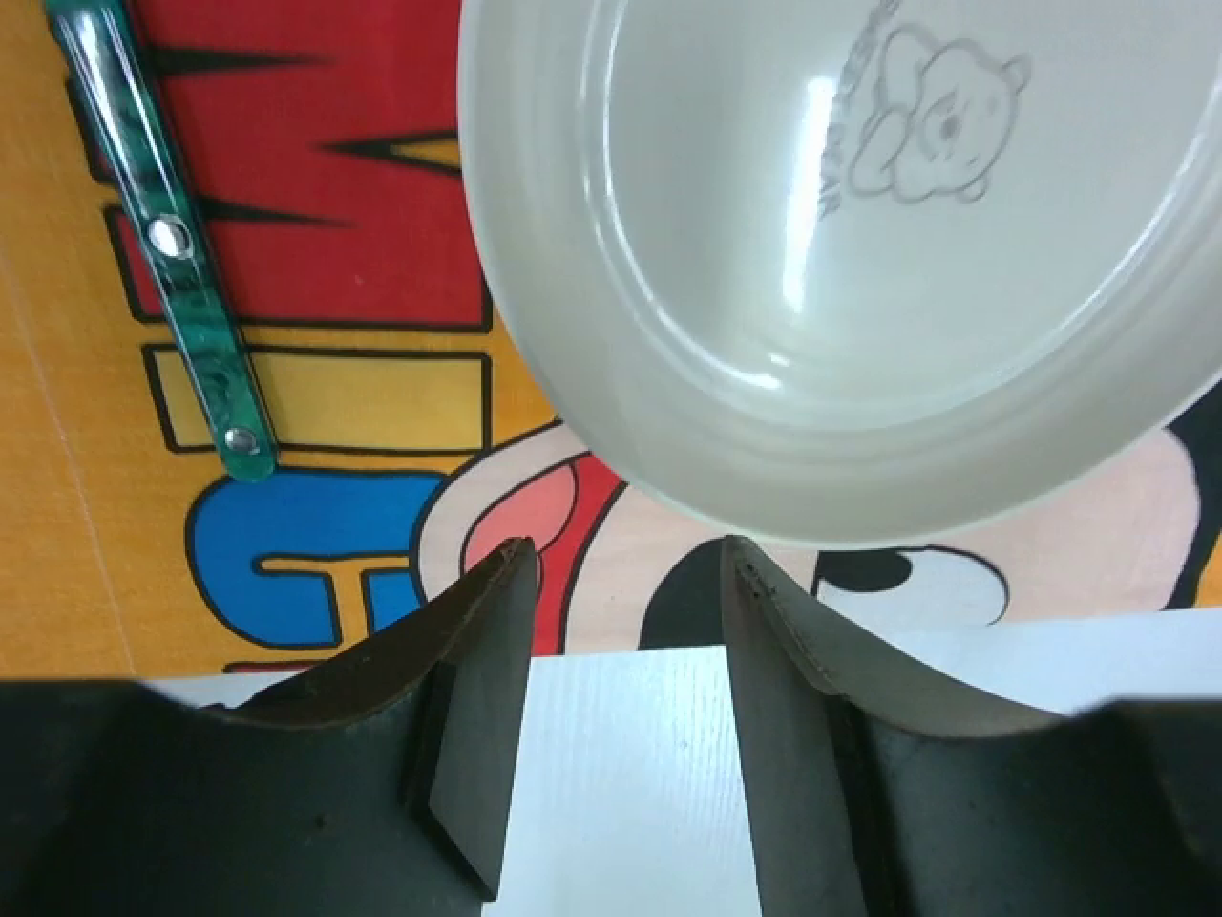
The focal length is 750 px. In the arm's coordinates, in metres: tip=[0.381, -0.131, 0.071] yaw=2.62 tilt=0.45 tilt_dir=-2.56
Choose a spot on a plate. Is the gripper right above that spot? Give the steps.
Plate: at (850, 272)
Going straight down, the gripper lands at: (587, 450)
Offset right in the image ≈ 0.064 m
Offset up in the image ≈ 0.044 m
Image right, in the arm's axes = (cos(yaw), sin(yaw)) = (cos(2.62), sin(2.62)) = (-0.867, 0.498)
Image up, in the arm's axes = (-sin(yaw), cos(yaw)) = (-0.498, -0.867)
Move = offset right × image right + offset up × image up = 0.064 × (-0.867, 0.498) + 0.044 × (-0.498, -0.867) = (-0.077, -0.006) m
Target = tip + move = (0.381, -0.131) + (-0.077, -0.006) = (0.304, -0.137) m
Length of the move = √((-0.077)² + (-0.006)²) = 0.077 m
Lined up (within 0.02 m)? 0.077 ≥ 0.02, so no
